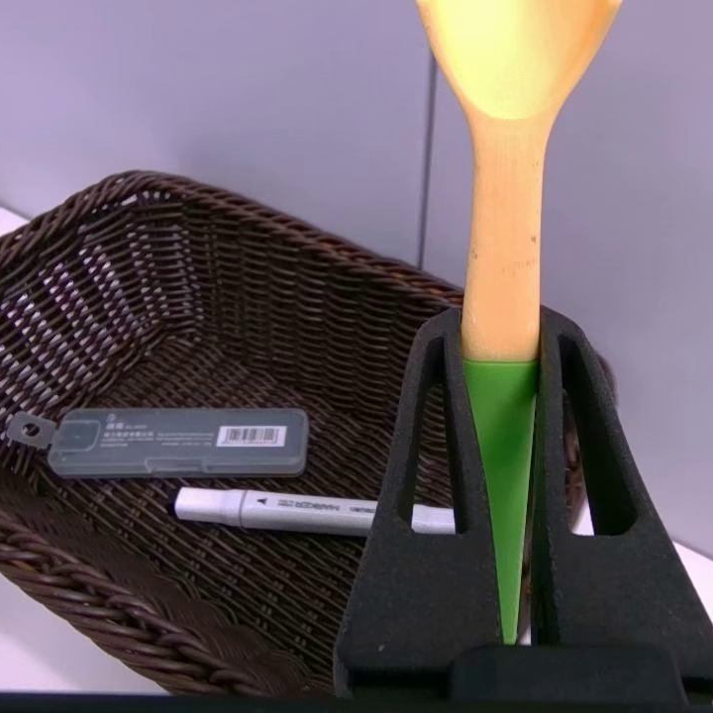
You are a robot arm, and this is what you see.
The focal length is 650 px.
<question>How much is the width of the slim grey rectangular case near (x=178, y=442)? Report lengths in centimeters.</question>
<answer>3.6 centimeters.</answer>
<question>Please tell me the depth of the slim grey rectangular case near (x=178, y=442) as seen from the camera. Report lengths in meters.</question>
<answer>0.325 meters.</answer>
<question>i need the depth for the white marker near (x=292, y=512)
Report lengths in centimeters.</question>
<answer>31.1 centimeters.</answer>
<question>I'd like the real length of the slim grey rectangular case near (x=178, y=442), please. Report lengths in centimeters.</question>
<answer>14.3 centimeters.</answer>
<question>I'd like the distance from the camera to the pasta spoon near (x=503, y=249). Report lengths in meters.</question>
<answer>0.099 meters.</answer>
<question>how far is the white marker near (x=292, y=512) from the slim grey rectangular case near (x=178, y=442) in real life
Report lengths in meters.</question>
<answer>0.070 meters.</answer>
